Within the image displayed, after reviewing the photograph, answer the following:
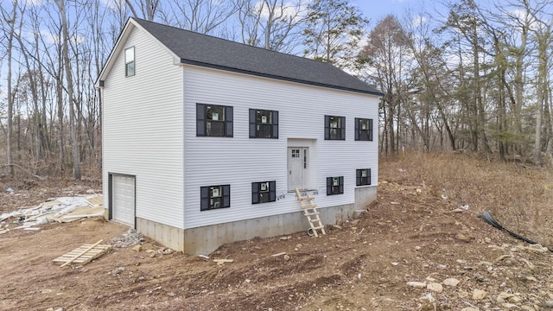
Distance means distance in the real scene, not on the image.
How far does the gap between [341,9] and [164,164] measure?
22736mm

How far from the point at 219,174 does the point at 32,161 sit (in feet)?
56.0

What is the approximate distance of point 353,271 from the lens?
8148mm

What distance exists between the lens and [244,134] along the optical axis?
10.6m

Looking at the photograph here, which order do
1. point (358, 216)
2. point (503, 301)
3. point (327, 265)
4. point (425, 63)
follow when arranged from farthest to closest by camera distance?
point (425, 63)
point (358, 216)
point (327, 265)
point (503, 301)

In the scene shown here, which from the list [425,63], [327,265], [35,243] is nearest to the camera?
[327,265]

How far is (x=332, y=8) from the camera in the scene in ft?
86.9

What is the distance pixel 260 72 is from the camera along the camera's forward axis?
35.6 feet

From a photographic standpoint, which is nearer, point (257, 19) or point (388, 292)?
point (388, 292)

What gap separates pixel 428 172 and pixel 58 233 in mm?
19130

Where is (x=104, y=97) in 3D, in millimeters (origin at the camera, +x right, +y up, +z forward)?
(-6856, 2320, 12586)

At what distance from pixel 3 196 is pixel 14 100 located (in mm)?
13817

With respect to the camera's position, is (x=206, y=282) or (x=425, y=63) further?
(x=425, y=63)

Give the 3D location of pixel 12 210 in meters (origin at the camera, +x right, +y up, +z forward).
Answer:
(-11.51, -2.39, 13.80)

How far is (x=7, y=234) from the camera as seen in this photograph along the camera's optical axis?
11.1 metres

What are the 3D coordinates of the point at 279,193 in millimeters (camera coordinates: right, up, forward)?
(111, -1378, 11602)

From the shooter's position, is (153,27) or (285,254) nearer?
(285,254)

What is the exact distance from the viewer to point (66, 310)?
6.10 metres

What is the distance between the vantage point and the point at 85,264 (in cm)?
841

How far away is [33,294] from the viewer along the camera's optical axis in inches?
266

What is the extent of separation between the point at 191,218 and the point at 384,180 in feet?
46.6

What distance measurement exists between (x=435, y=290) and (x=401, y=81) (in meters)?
24.1

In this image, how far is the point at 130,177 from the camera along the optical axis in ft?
37.2
